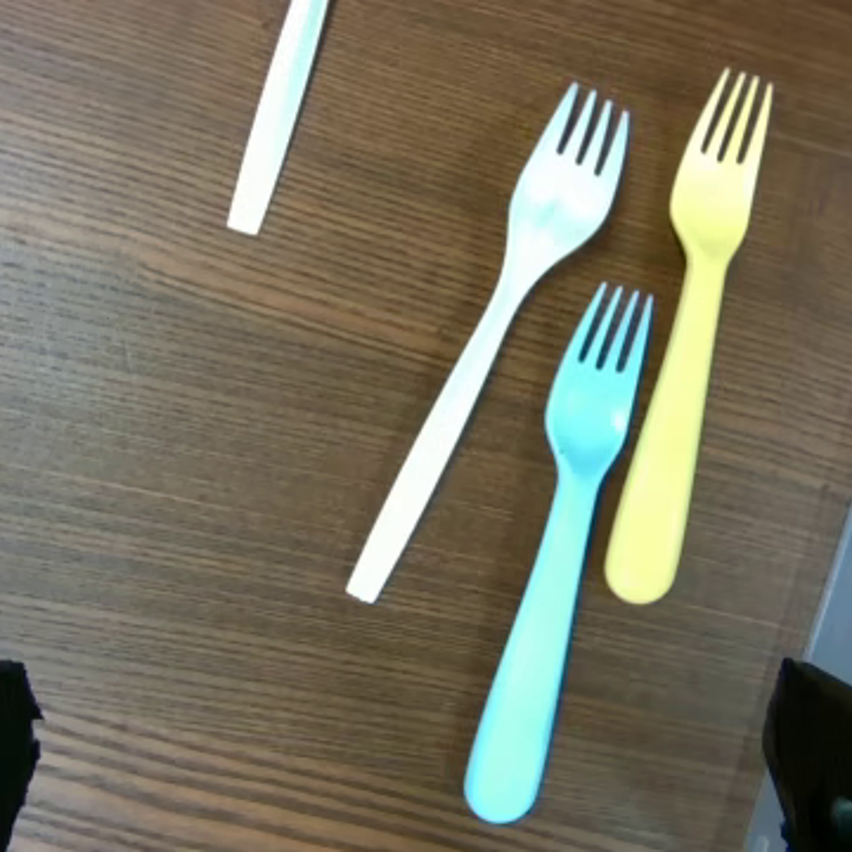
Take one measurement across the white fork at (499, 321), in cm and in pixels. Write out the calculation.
Actual size ~ 16.6 cm
Opposite edges: (362, 597), (610, 101)
Apparent size = sqrt((610 - 362)**2 + (597 - 101)**2) = 555 px
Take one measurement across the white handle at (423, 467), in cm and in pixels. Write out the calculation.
Actual size ~ 10.2 cm
Opposite edges: (358, 598), (513, 287)
Apparent size = sqrt((513 - 358)**2 + (598 - 287)**2) = 347 px
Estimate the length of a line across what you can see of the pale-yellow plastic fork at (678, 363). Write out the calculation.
Actual size ~ 16.7 cm
Opposite edges: (631, 602), (736, 78)
Apparent size = sqrt((736 - 631)**2 + (602 - 78)**2) = 534 px
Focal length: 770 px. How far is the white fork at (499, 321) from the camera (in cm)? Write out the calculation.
Distance from the camera = focal length * actual size / apparent size = 770 * 16.6 / 555 = 23.0 cm
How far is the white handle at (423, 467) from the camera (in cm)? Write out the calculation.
Distance from the camera = focal length * actual size / apparent size = 770 * 10.2 / 347 = 22.6 cm
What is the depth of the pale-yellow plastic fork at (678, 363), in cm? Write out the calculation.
Distance from the camera = focal length * actual size / apparent size = 770 * 16.7 / 534 = 24.1 cm
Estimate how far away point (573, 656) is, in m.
0.231
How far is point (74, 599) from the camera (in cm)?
21.4
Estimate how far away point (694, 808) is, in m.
0.235
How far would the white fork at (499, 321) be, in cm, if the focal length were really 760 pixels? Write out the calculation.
Distance from the camera = focal length * actual size / apparent size = 760 * 16.6 / 555 = 22.7 cm
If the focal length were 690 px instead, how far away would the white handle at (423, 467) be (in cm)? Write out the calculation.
Distance from the camera = focal length * actual size / apparent size = 690 * 10.2 / 347 = 20.3 cm
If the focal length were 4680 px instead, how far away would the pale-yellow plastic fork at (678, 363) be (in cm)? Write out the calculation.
Distance from the camera = focal length * actual size / apparent size = 4680 * 16.7 / 534 = 146.4 cm
